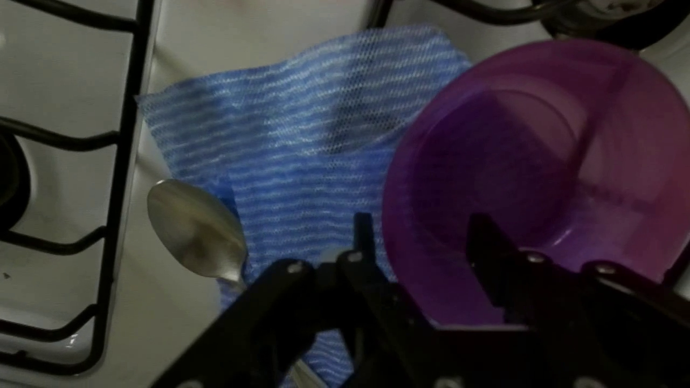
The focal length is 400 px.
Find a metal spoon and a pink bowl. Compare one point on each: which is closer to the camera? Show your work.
Metal spoon: at (196, 229), depth ~ 21.2 cm
Pink bowl: at (539, 134), depth ~ 17.0 cm
Comparison: 17.0 < 21.2
Closer to the camera: pink bowl
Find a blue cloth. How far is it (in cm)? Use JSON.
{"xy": [302, 124], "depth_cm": 19.7}
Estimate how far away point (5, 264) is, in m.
0.260
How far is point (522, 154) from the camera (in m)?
0.174
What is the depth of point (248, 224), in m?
0.213
